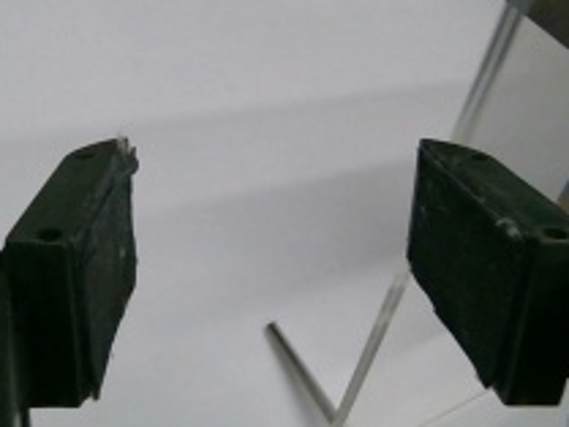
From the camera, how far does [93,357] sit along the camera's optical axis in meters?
0.08

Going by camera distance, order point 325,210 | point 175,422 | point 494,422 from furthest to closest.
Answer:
point 325,210
point 494,422
point 175,422

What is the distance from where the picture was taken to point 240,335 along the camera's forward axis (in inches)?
11.05

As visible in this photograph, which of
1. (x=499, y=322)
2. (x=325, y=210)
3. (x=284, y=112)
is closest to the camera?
(x=499, y=322)

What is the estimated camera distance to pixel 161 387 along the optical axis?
0.25 metres

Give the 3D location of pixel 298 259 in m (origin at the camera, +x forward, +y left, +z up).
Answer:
(0.324, -0.007, -0.025)

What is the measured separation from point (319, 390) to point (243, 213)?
4.19 inches

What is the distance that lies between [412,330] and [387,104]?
20.4 centimetres

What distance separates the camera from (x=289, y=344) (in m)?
0.29

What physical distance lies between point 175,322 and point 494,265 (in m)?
0.21

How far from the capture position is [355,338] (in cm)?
30.3

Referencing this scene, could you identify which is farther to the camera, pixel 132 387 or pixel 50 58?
pixel 50 58

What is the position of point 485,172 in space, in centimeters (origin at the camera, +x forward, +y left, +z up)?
(9.9, -3.3, 0.7)

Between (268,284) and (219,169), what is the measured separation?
0.266 feet

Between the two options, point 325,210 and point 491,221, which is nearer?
point 491,221

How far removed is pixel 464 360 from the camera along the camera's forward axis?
0.32 meters

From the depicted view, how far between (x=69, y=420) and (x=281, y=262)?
134 mm

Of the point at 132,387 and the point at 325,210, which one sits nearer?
the point at 132,387

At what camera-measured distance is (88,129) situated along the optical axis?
335 millimetres

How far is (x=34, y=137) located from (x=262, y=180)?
0.438ft

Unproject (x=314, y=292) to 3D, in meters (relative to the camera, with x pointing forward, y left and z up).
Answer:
(0.313, -0.015, -0.041)

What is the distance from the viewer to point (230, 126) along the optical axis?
1.242ft

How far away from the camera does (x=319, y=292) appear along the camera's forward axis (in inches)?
12.39
